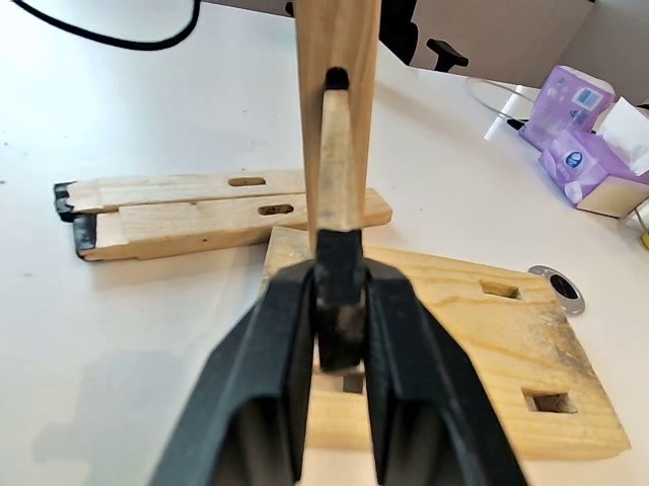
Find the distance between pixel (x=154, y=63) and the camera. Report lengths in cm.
39.5 cm
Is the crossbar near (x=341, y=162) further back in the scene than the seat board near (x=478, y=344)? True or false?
false
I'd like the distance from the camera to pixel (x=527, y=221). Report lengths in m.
0.370 m
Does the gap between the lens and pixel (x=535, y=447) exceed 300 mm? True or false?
false
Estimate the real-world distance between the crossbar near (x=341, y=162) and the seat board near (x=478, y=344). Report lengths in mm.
167 mm
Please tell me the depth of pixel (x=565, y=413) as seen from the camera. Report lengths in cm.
18.4 cm
